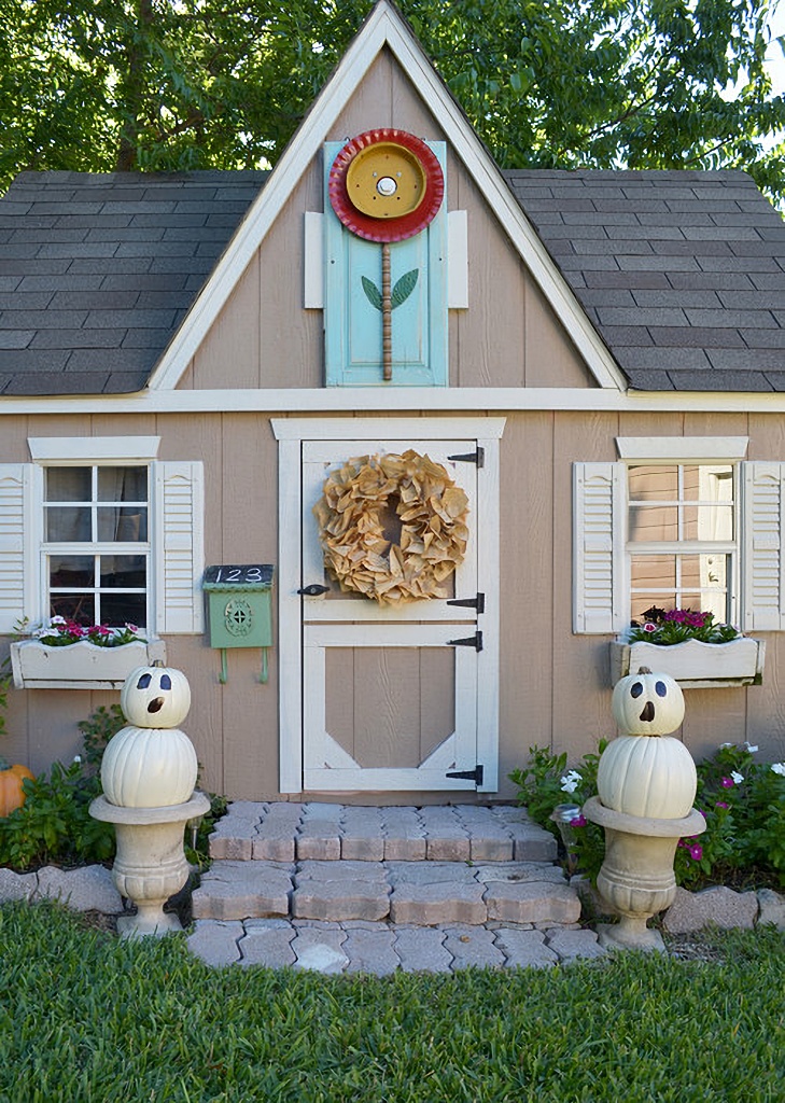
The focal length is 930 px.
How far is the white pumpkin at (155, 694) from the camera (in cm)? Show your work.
Edge pixels: (120, 697), (190, 697)
Physical size ≈ 32.9 cm
Size in pixels = 190 - 120 = 70 px
Distance from the camera = focal length * physical size / size in pixels = 930 * 32.9 / 70 = 437.1 cm
